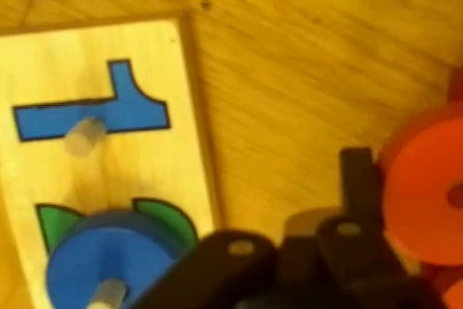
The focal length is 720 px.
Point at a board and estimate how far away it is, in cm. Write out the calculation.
Location: (107, 71)
Endpoints: (6, 209), (208, 155)
Apparent span = √((208 - 6)² + (209 - 155)²) = 209 px
Real span ≈ 5.6 cm
Distance from the camera = focal length · real span / apparent span = 720 · 5.6 / 209 = 19.3 cm
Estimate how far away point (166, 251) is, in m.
0.182
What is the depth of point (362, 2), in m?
0.184
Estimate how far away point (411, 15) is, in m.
0.185
